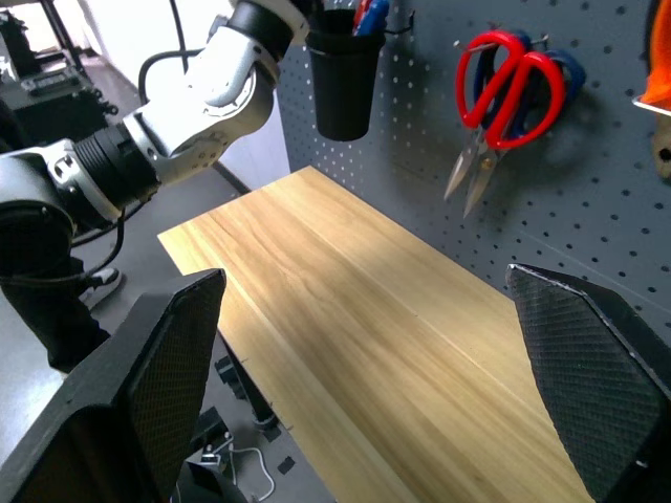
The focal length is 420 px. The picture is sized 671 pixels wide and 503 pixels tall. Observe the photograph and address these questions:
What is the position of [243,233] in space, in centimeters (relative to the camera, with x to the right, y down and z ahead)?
(-12.8, -2.6, 62.2)

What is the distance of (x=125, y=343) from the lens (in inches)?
2.61

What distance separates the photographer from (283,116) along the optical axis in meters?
0.773

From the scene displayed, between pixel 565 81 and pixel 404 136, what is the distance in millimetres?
233

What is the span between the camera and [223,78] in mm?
287

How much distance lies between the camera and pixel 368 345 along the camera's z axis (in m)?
0.448

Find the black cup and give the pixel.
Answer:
(345,71)

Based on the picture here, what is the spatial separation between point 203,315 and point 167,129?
0.243m

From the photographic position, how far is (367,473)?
350 mm

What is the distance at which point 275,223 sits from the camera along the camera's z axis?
0.628 m

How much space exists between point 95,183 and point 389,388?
31.4cm

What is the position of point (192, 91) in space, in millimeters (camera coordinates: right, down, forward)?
(-97, -114, 291)

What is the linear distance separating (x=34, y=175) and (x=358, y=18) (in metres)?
0.314

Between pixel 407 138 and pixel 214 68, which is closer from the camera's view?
pixel 214 68

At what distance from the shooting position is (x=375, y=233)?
57.9 centimetres

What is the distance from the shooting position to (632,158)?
30.9cm

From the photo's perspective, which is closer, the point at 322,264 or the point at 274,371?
the point at 274,371
